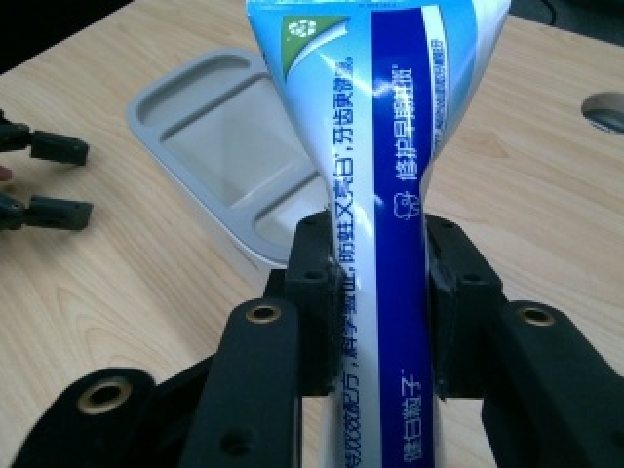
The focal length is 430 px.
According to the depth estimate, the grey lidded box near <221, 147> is 0.203 meters from the camera.
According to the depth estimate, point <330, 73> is 0.085 meters from the camera.
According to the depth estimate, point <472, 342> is 0.075 meters from the camera.
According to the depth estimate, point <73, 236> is 0.337 meters from the camera.
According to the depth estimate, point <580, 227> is 0.265 meters from the camera.
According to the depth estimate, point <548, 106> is 0.328 meters from the camera.
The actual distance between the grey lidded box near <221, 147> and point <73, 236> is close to 0.199 meters.
